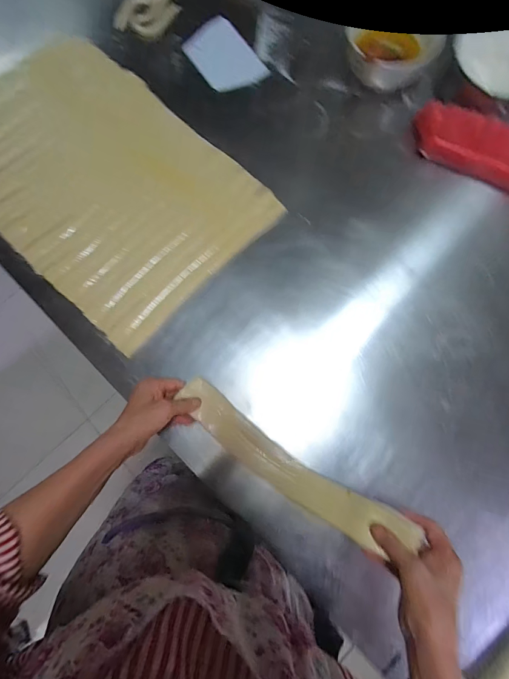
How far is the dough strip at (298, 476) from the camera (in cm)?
46.0
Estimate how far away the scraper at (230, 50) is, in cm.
64.2
